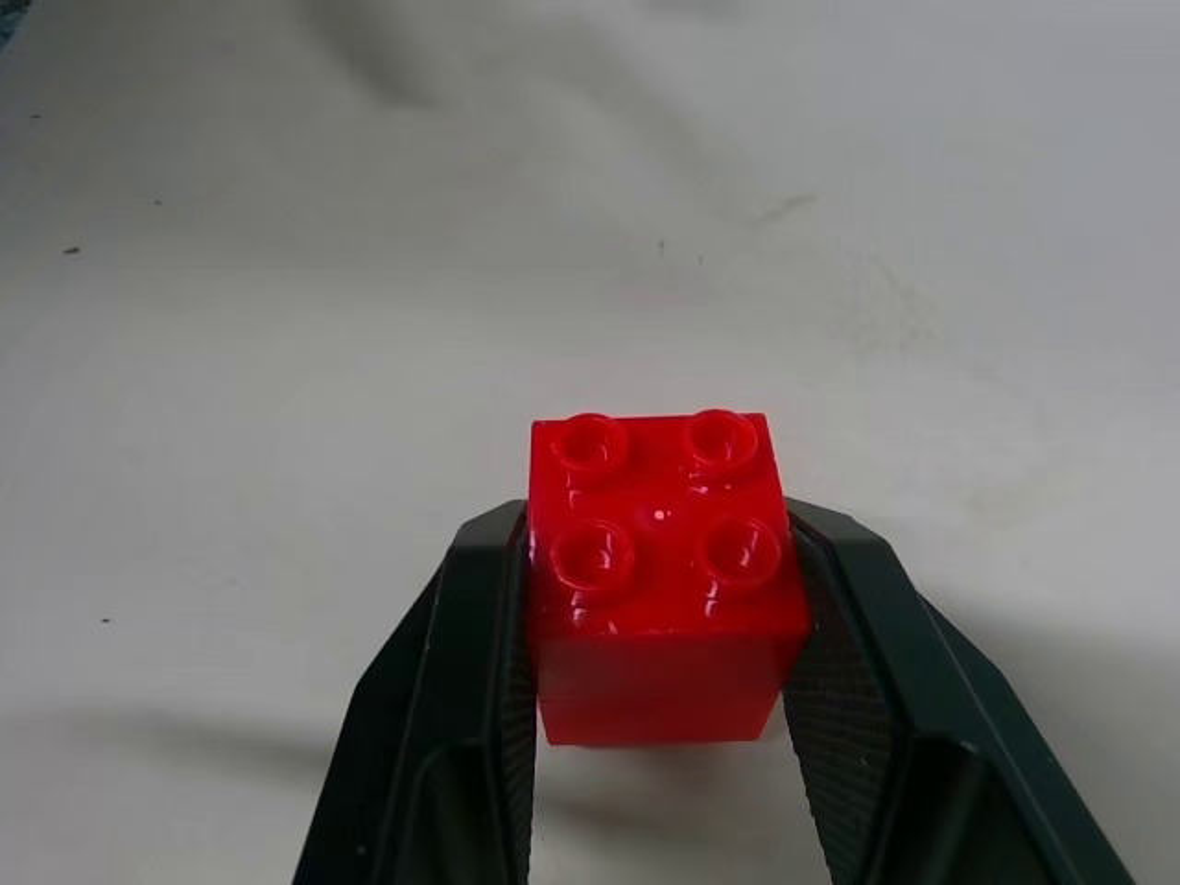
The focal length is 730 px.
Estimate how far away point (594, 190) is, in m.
0.154
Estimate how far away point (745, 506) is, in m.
0.082
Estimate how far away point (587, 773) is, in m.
0.095
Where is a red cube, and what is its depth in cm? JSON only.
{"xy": [662, 574], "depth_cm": 7.7}
